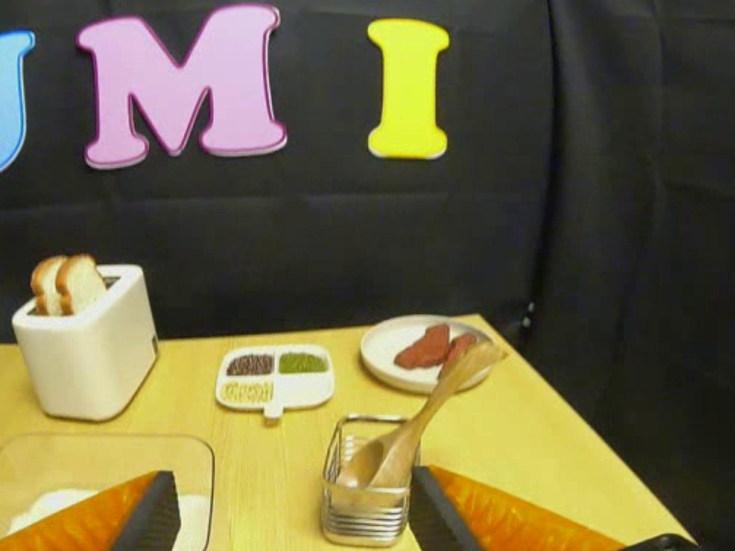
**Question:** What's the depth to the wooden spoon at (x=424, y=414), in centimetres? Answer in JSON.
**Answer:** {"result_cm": 38.1}

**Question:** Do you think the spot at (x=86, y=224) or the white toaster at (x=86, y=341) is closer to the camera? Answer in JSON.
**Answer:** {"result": "white toaster at (x=86, y=341)"}

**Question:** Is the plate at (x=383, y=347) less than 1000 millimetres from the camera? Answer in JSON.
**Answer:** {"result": true}

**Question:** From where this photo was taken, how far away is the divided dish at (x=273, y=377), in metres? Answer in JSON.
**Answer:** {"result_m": 0.610}

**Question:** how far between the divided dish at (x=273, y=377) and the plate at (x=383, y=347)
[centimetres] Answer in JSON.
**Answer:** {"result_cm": 17.8}

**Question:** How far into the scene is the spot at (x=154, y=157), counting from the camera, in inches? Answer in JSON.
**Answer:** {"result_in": 27.9}

